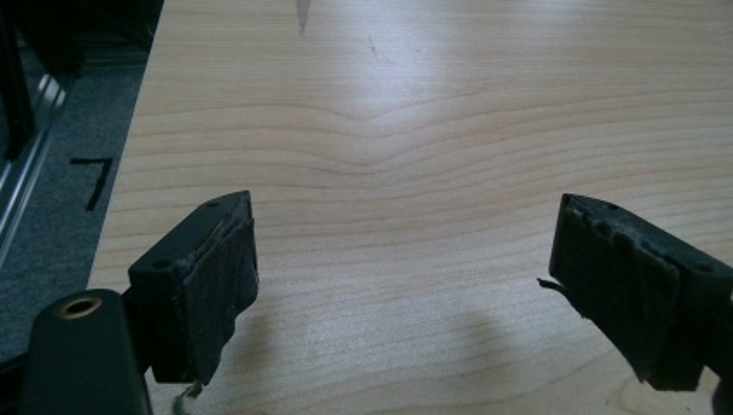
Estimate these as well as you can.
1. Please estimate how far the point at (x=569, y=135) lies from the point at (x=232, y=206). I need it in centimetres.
Just about 14.7 cm.
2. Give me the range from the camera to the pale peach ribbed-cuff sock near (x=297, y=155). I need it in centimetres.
I can't tell, because I don't see any pale peach ribbed-cuff sock.
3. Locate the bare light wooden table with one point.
(x=414, y=130)
